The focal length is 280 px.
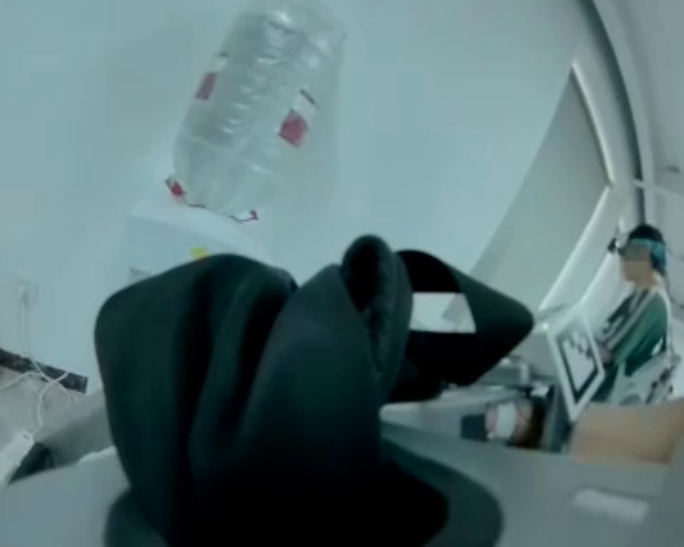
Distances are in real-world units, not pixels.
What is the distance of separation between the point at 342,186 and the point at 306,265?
27.4 centimetres

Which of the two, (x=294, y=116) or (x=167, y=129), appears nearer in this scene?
(x=294, y=116)

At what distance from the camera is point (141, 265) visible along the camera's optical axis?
0.422 metres

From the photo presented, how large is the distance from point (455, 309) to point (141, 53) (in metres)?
1.549

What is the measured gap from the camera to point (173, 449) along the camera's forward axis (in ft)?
0.187

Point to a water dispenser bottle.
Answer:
(260, 101)

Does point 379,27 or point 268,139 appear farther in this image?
point 379,27

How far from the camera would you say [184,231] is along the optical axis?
442 mm

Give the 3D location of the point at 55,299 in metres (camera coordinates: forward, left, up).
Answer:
(0.568, 0.813, -0.075)

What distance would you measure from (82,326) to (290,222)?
2.380ft

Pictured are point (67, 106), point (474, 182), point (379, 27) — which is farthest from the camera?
point (474, 182)

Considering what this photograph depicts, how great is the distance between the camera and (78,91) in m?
0.425

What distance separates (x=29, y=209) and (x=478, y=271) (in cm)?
172.0

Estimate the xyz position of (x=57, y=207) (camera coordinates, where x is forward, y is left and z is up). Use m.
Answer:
(0.495, 0.705, 0.179)

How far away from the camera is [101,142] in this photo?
500 millimetres

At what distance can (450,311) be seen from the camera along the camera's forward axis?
1.401 meters

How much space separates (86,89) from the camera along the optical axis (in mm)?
433

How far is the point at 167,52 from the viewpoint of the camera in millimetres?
492
